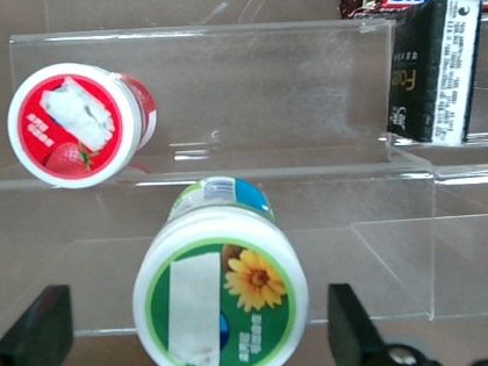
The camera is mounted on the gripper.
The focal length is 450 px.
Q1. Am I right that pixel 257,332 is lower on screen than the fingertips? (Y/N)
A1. Y.

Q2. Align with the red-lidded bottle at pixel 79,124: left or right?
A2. Pretty sure it's left.

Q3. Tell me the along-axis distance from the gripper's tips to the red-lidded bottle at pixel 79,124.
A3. Approx. 43 millimetres.

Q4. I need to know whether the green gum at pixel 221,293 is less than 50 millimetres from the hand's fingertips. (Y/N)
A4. Y

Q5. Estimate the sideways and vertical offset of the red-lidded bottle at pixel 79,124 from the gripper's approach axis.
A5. You'd move 55 millimetres to the left and 53 millimetres up.

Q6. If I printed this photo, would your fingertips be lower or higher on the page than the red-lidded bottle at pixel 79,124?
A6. In the photo, the fingertips appear lower than the red-lidded bottle at pixel 79,124.

